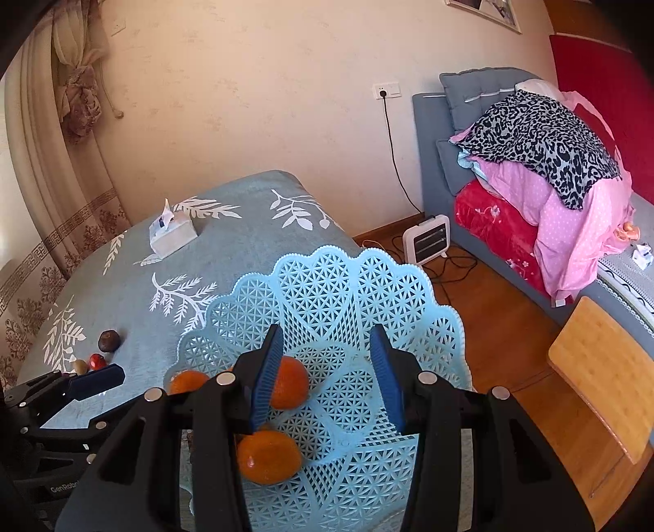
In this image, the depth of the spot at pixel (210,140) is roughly 1.011 metres.
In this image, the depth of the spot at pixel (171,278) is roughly 0.360 metres.
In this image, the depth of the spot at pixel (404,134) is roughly 1.294 metres.
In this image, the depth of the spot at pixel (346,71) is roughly 1.017 metres.
